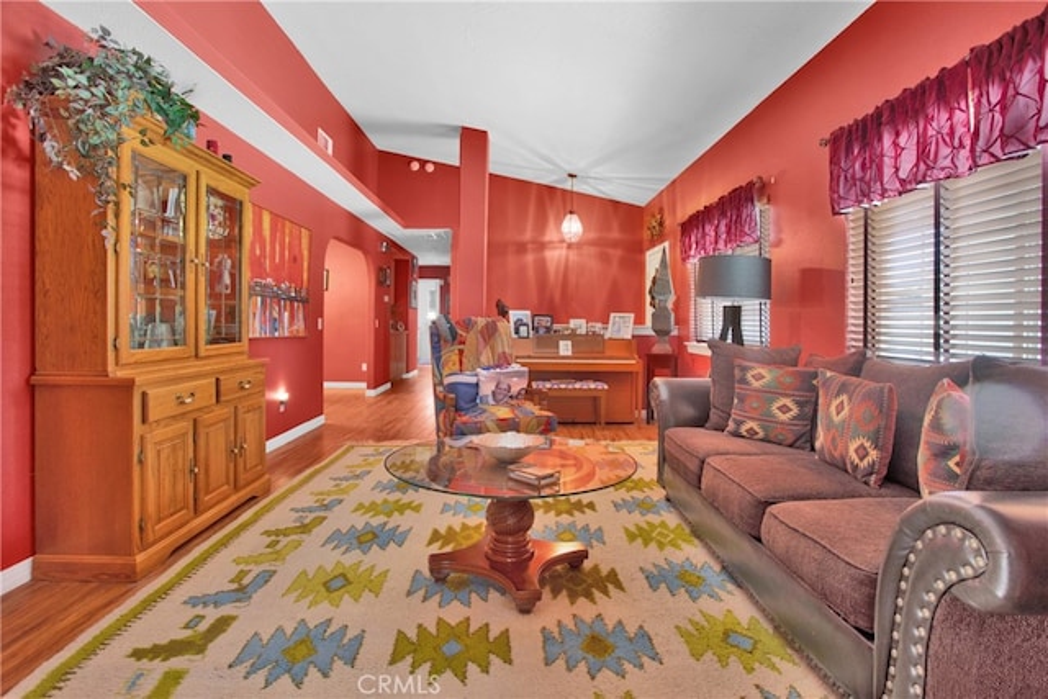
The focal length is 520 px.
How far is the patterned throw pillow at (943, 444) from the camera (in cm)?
150.0
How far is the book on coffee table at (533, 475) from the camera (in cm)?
184.5
